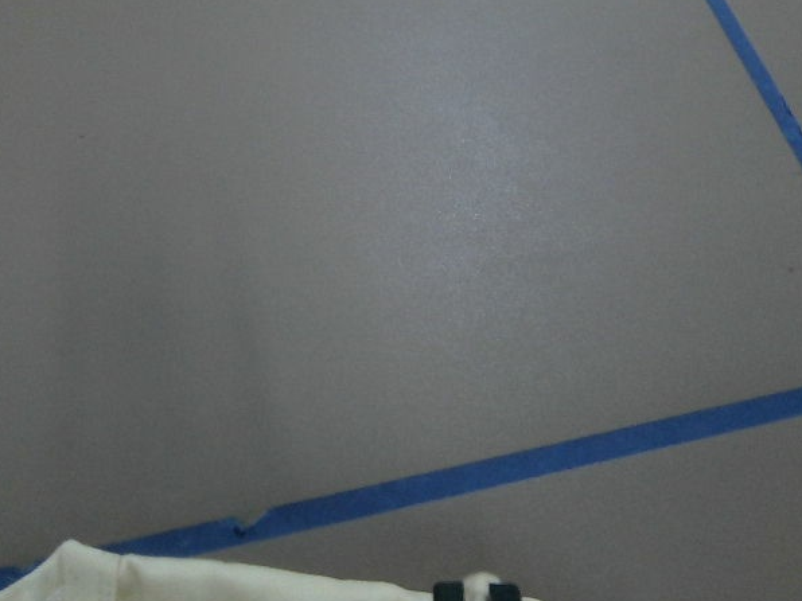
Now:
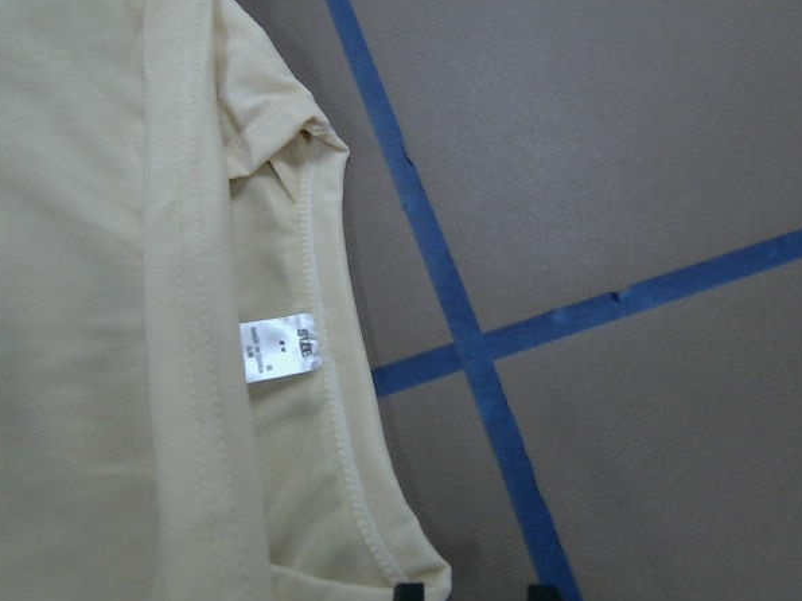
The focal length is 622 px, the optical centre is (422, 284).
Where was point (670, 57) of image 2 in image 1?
[193, 300]
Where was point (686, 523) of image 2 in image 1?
out of view
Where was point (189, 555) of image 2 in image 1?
out of view
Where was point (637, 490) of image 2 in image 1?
out of view
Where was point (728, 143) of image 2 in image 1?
[202, 407]
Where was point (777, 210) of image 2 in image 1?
[212, 491]
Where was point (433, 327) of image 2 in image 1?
out of view
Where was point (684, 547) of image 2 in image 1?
out of view
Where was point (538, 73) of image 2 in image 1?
[61, 301]
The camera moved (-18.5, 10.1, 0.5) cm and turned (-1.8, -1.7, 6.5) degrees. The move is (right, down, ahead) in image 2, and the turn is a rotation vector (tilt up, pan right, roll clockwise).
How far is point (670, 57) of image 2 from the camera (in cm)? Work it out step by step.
Match in image 1: (193, 300)
Lens distortion: small
Corrected for the turn = (193, 300) rotated by (1.8, 1.7, -6.5) degrees = (216, 305)
Shift in x = 216 - 670 = -454 px
Pixels from centre = 216 - 422 = -206 px
Depth = (focal length * move right - pixels from centre * move ahead) / shift = (622 * (-18.5) - (-206) * 0.5) / (-454) = (-11507 - (-103)) / (-454) = -11404 / (-454) = 25.1 cm
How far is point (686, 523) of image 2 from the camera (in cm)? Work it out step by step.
Match in image 1: out of view, so can't triangulate
Estimated depth ≈ 18.1 cm
